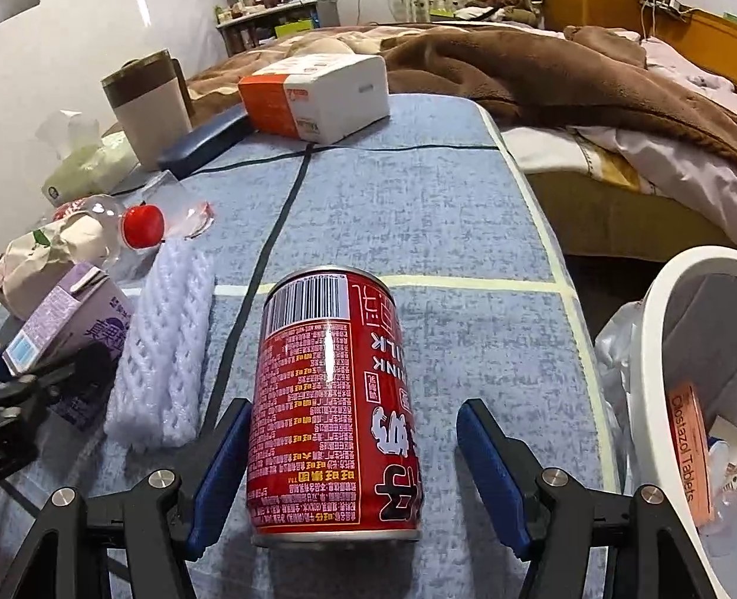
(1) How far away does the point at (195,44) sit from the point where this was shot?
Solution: Estimated at 159 cm.
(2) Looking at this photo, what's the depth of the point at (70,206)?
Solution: Estimated at 19 cm.
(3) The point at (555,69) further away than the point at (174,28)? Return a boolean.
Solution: False
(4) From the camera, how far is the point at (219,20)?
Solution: It's roughly 171 cm from the lens.
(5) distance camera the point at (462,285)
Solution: The camera is 17 cm from the point at (462,285).
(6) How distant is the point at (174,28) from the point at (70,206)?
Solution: About 206 cm.
